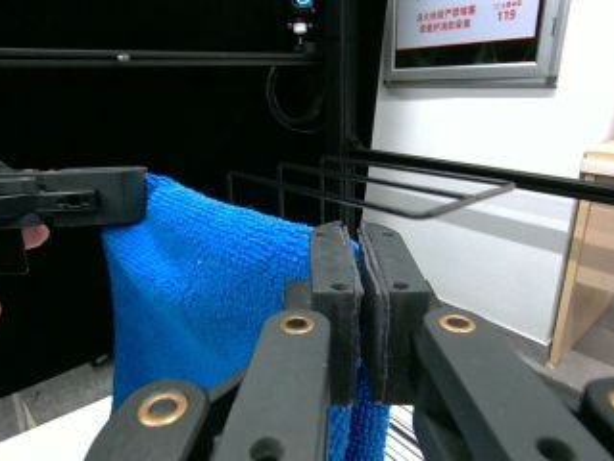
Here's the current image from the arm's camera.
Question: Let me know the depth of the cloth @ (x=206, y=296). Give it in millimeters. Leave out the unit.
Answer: 155

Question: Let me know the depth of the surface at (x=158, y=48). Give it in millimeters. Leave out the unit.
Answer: 1156

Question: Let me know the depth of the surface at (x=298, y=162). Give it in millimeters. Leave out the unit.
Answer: 1587

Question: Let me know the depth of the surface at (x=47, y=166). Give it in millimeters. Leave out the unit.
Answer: 1094

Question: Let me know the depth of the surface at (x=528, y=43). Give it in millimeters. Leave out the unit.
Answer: 1199

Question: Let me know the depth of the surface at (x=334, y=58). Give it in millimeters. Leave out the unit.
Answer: 1366

